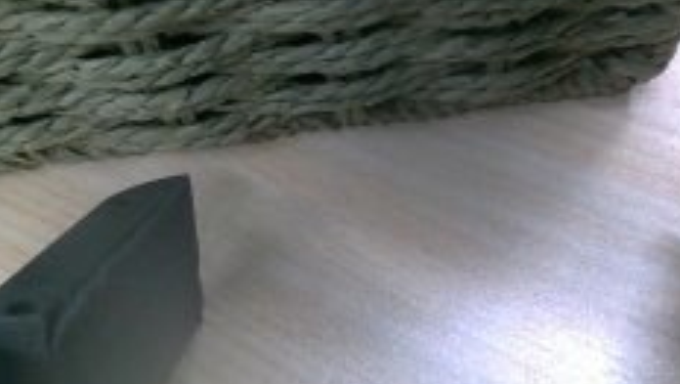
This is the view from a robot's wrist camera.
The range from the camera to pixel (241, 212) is 12 cm.
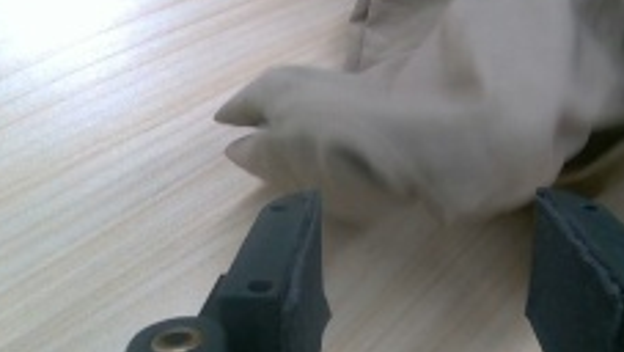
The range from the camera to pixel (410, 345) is 18 cm.
